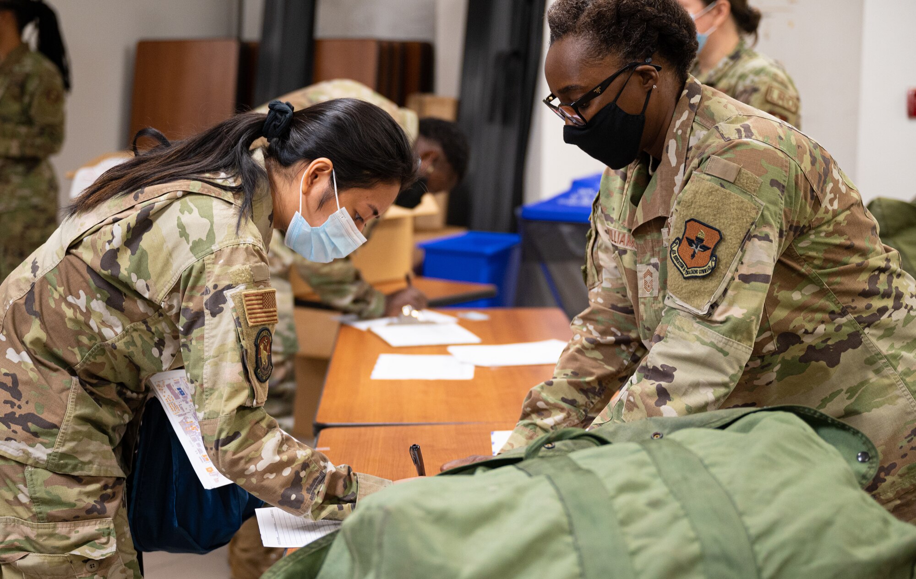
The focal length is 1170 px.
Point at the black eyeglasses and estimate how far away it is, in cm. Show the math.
Pixel: (591, 94)
Edges: (557, 115), (651, 61)
Size in pixels = √((651 − 557)² + (115 − 61)²) = 108 px
True size ≈ 14.9 cm
Depth = focal length × true size ÷ size in pixels = 1170 × 14.9 ÷ 108 = 161.4 cm
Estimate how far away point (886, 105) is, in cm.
320.3
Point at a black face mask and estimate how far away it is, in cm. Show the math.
Pixel: (610, 134)
Edges: (569, 144), (645, 123)
Size in pixels = √((645 − 569)² + (144 − 123)²) = 79 px
True size ≈ 10.7 cm
Depth = focal length × true size ÷ size in pixels = 1170 × 10.7 ÷ 79 = 158.5 cm
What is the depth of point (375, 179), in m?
1.699
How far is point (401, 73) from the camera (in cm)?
497.9
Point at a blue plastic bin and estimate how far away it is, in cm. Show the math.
Pixel: (476, 263)
Edges: (419, 246), (517, 272)
Size in pixels = √((517 − 419)² + (272 − 246)²) = 101 px
True size ≈ 33.2 cm
Depth = focal length × true size ÷ size in pixels = 1170 × 33.2 ÷ 101 = 384.6 cm
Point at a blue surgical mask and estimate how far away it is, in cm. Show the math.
Pixel: (323, 235)
Edges: (286, 228), (364, 238)
Size in pixels = √((364 − 286)² + (238 − 228)²) = 79 px
True size ≈ 11.6 cm
Depth = focal length × true size ÷ size in pixels = 1170 × 11.6 ÷ 79 = 171.8 cm
